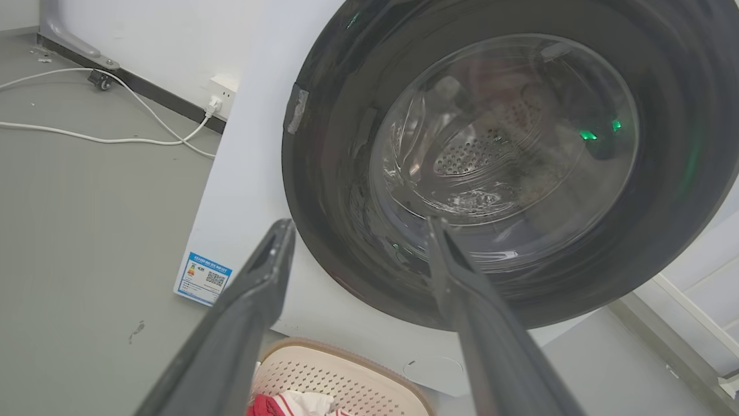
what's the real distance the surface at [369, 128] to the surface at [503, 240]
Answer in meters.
0.271

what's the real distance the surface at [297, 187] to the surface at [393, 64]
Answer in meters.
0.177

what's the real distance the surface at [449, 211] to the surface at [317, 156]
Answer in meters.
0.222

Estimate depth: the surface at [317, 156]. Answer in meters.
0.376

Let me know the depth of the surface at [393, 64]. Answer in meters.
0.332

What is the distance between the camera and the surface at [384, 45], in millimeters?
317

